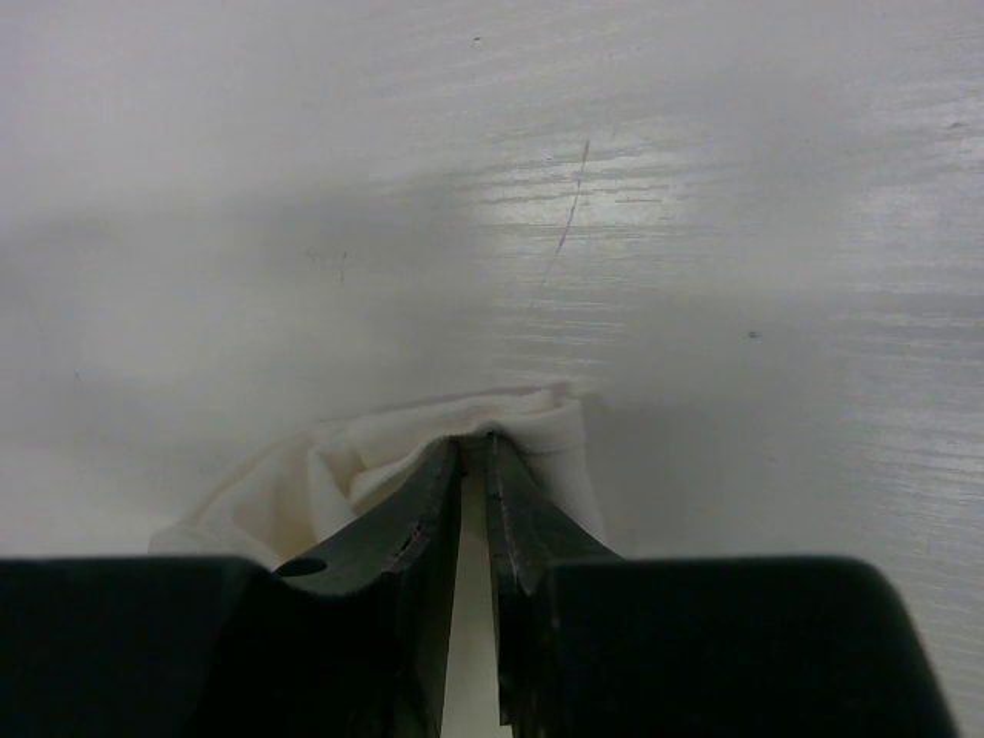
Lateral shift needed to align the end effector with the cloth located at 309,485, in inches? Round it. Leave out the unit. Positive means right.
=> -2
